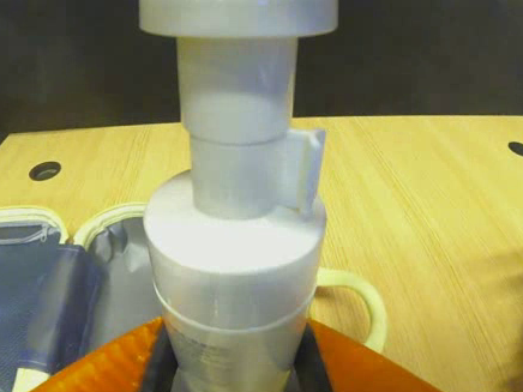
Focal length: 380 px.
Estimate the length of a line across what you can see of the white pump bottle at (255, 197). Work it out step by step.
Real size: about 4.2 cm
Opposite edges: (151, 197), (318, 197)
Apparent size = 318 - 151 = 167 px
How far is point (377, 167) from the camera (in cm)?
57.1
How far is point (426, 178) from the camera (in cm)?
54.2
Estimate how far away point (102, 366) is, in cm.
10.0
